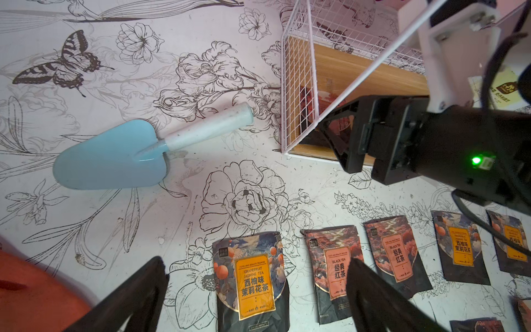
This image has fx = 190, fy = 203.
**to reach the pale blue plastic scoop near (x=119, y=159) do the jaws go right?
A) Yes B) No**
B

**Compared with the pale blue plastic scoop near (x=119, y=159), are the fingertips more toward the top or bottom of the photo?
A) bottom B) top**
A

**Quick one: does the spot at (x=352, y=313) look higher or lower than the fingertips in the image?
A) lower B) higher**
A

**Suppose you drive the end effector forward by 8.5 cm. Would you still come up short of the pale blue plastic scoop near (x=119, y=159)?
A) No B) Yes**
B

